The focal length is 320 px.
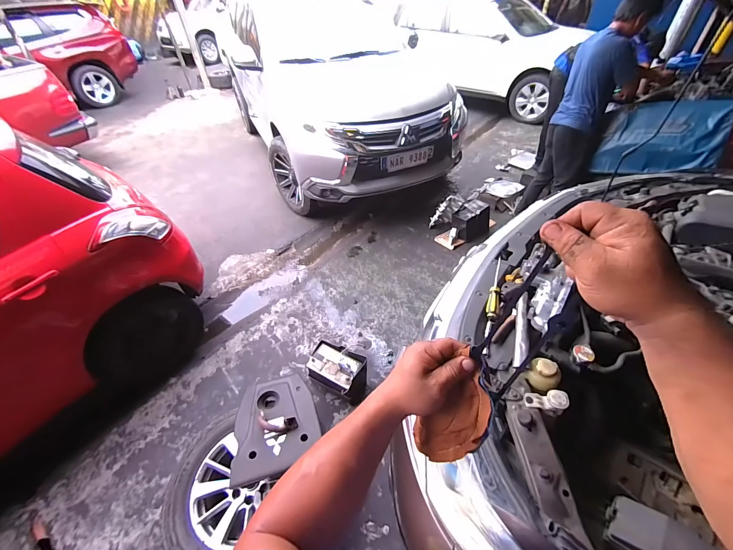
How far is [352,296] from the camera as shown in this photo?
242.8 cm

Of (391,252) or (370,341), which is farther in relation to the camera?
(391,252)

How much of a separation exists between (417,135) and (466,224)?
84.5cm

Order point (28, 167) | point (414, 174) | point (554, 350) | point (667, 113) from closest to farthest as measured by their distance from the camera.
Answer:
1. point (554, 350)
2. point (28, 167)
3. point (667, 113)
4. point (414, 174)

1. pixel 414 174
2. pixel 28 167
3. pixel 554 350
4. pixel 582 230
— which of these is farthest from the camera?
pixel 414 174

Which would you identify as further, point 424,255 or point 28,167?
point 424,255

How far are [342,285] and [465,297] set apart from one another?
1603mm

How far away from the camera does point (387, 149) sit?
2.518m

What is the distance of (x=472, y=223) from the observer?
2736 millimetres

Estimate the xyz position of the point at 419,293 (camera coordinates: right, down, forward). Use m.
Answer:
(0.411, 0.140, 2.428)

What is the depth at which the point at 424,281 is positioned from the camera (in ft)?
8.250

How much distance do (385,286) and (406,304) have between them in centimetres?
25.5

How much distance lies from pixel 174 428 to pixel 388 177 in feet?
7.539

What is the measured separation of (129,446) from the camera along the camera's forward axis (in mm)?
1709

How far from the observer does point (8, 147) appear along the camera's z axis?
1378 millimetres

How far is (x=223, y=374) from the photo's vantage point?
200.1 centimetres

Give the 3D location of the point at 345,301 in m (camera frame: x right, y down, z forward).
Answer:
(-0.163, 0.200, 2.397)

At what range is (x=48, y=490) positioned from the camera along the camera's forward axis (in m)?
1.567

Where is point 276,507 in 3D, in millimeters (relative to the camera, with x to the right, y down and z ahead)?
(-101, 261, 354)

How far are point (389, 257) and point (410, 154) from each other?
2.873 ft

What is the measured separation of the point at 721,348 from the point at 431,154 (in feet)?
8.984

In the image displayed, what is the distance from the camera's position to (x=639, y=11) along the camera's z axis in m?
1.808

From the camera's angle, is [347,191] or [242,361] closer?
[242,361]
